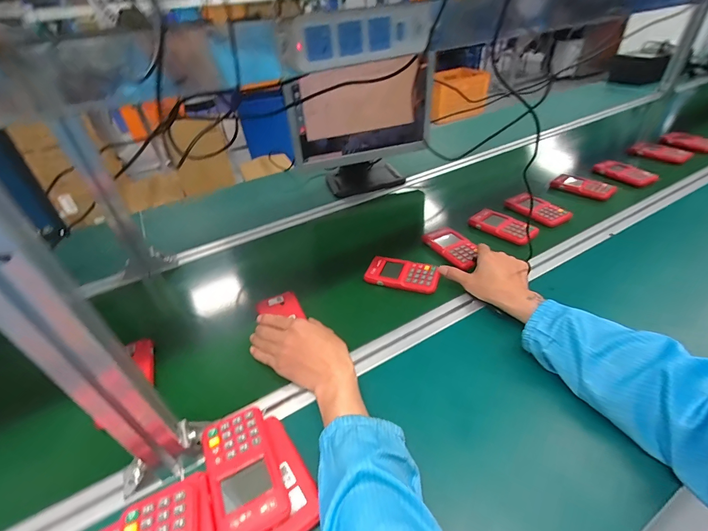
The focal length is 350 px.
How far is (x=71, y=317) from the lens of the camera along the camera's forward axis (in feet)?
0.834

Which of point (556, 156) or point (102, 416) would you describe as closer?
point (102, 416)

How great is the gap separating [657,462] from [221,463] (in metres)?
0.463

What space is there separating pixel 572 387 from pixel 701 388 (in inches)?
4.59

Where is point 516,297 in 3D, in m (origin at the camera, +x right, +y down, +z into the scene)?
(0.241, 0.047, 0.513)

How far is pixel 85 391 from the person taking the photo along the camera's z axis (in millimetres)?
290

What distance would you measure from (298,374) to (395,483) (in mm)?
189

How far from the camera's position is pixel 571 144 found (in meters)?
1.184

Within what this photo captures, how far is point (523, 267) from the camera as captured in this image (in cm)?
55.7

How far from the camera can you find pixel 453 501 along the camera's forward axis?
0.376 metres

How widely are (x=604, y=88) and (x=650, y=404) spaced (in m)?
1.455

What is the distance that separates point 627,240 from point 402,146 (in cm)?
56.0

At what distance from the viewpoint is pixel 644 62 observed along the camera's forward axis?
124.8 cm

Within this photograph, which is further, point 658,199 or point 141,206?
point 141,206

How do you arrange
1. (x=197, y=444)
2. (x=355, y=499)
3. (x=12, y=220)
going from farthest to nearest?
(x=197, y=444)
(x=355, y=499)
(x=12, y=220)

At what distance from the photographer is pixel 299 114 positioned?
30.18 inches

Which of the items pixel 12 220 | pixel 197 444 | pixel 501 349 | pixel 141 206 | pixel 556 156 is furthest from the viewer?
pixel 141 206

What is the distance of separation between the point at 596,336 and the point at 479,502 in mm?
240

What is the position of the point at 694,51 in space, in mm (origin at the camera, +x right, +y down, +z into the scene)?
(1265, -793, 1284)

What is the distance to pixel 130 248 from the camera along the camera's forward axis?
65.7 cm

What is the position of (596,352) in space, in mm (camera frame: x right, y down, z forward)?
(292, 104, 416)

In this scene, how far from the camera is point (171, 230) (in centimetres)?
110.5

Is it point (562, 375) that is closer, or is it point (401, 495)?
point (401, 495)
